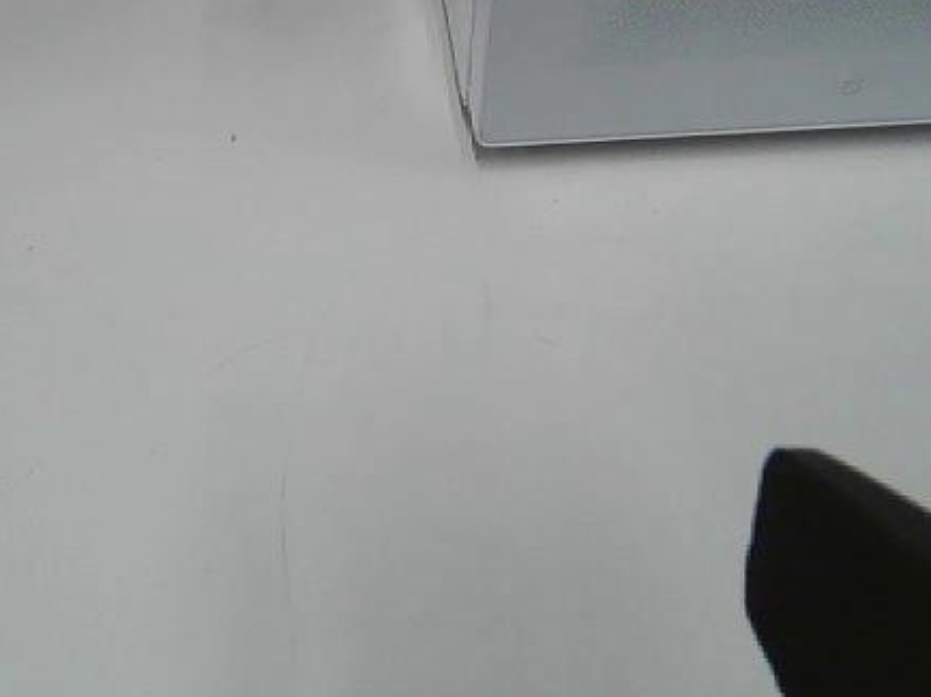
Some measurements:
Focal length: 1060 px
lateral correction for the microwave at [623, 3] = right
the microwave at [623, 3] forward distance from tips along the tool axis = 0.382 m
